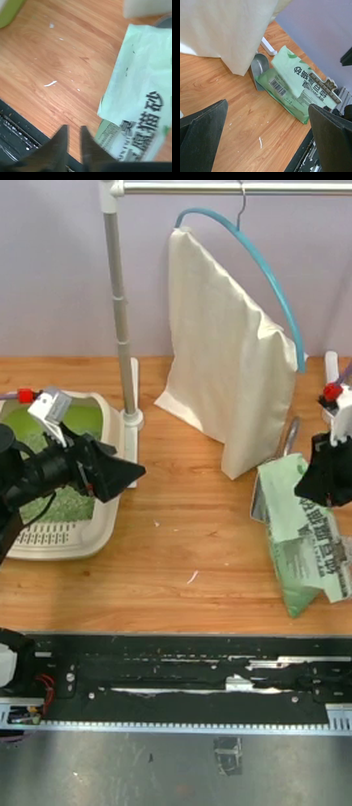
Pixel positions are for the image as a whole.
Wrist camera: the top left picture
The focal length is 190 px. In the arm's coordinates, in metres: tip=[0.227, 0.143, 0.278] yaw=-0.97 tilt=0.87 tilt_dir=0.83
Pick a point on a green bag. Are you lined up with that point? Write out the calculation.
Green bag: at (146, 82)
Going straight down, the gripper lands at: (102, 116)
Gap right in the picture ~ 0.064 m
Gap up in the picture ~ 0.049 m
Picture right, in the arm's axes = (cos(yaw), sin(yaw)) = (cos(-0.97), sin(-0.97)) = (0.565, -0.825)
Picture up, in the arm's axes = (-sin(yaw), cos(yaw)) = (0.825, 0.565)
Move = gap right * picture right + gap up * picture up = 0.064 * (0.565, -0.825) + 0.049 * (0.825, 0.565) = (0.077, -0.025) m
Target = tip + move = (0.227, 0.143) + (0.077, -0.025) = (0.304, 0.118) m
Length of the move = sqrt(0.077**2 + (-0.025)**2) = 0.081 m
Lined up (within 0.02 m)? 0.081 >= 0.02, so no
